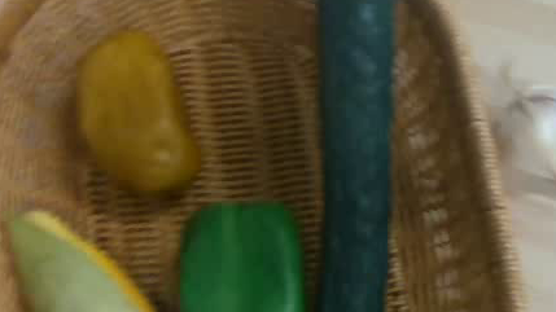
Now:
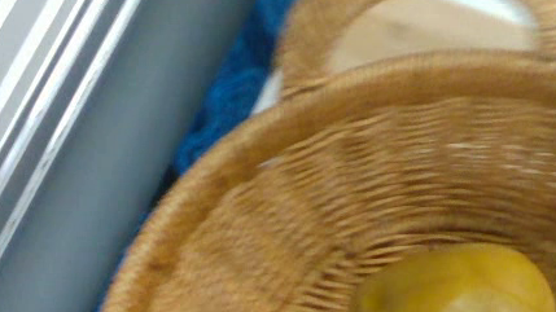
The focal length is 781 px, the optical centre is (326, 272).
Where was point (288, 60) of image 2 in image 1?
out of view
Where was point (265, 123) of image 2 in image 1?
out of view
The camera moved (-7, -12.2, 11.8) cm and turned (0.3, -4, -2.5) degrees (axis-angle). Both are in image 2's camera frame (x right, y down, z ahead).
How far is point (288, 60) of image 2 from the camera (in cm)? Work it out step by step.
In image 1: out of view, so can't triangulate
Depth ~ 29.1 cm
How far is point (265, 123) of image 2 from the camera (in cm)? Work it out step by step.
In image 1: out of view, so can't triangulate
Depth ~ 29.6 cm
